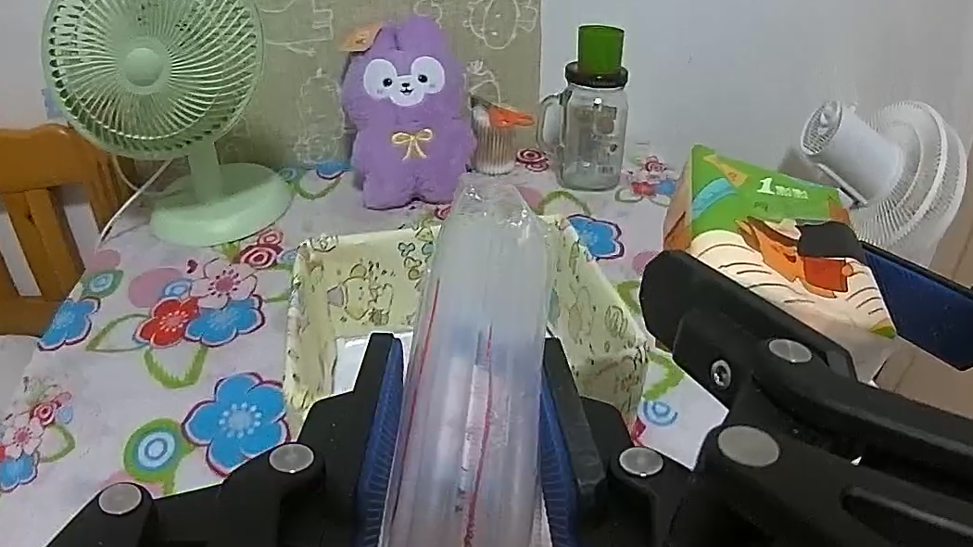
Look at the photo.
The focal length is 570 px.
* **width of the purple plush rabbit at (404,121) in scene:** 0.13 meters
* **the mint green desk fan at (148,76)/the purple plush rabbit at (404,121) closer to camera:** the mint green desk fan
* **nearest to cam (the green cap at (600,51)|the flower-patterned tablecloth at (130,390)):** the flower-patterned tablecloth
